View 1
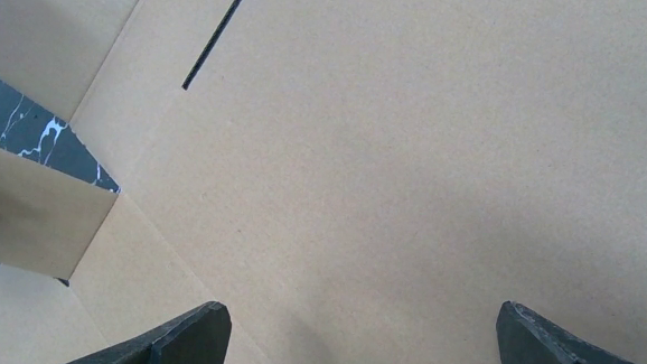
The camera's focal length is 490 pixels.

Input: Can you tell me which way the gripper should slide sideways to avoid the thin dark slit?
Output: right
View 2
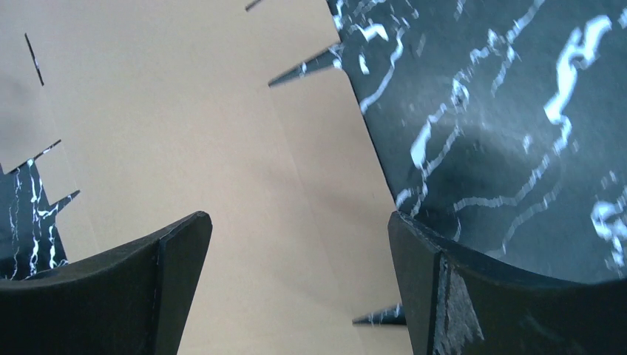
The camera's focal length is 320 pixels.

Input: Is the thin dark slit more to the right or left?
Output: left
